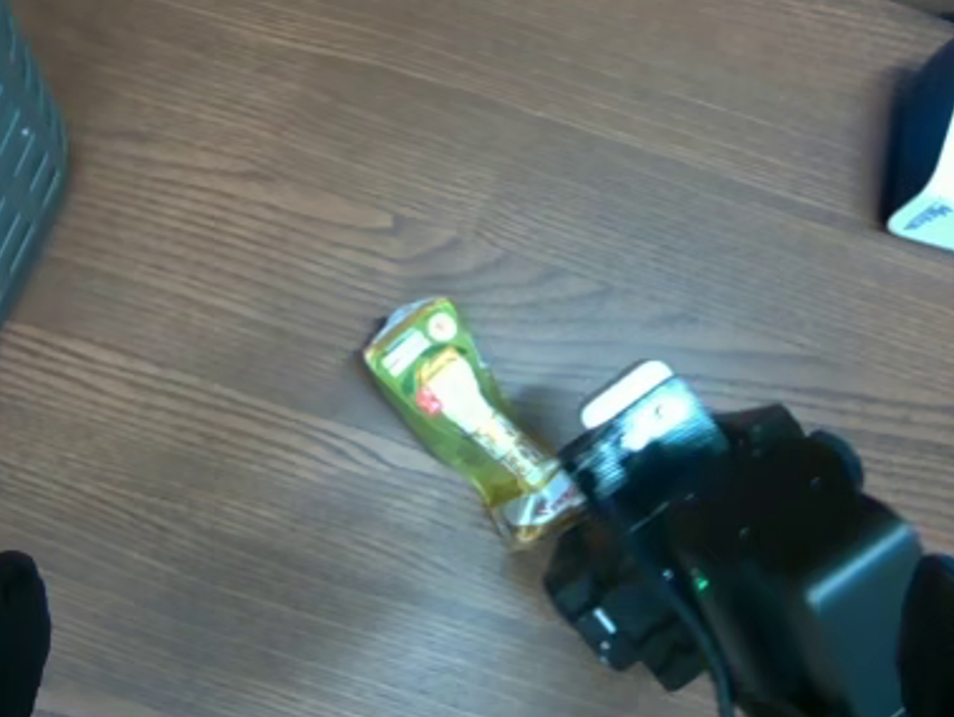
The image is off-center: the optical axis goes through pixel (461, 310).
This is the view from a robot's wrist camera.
Q: Estimate the offset from the camera to the green packet in millimeters, expressed along x right, y up, z forward.
A: -11, -35, 402
